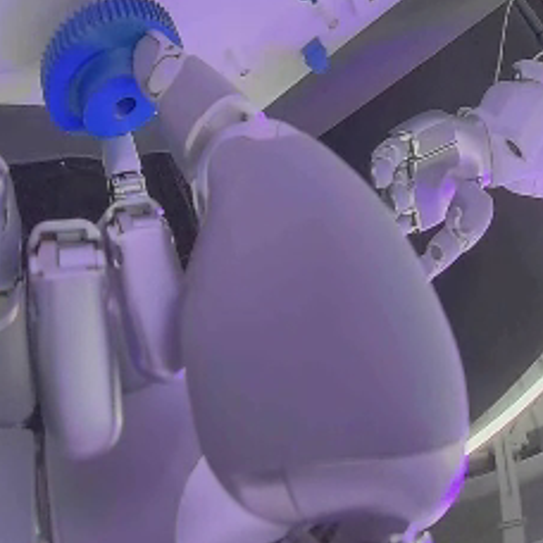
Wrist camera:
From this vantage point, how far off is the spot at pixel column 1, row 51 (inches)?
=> around 3.6in
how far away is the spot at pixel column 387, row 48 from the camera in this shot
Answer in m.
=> around 0.386m
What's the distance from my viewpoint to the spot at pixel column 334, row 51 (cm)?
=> around 30.8cm
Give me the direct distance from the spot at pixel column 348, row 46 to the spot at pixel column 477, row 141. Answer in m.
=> around 0.158m
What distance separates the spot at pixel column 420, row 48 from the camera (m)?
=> around 0.470m
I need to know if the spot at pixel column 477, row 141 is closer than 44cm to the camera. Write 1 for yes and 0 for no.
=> 1
